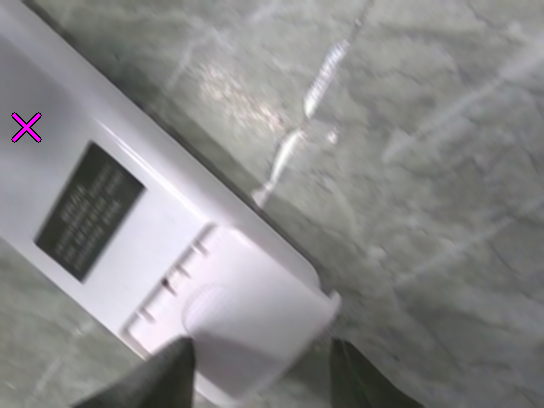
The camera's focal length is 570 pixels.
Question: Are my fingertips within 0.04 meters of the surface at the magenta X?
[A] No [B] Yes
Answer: A

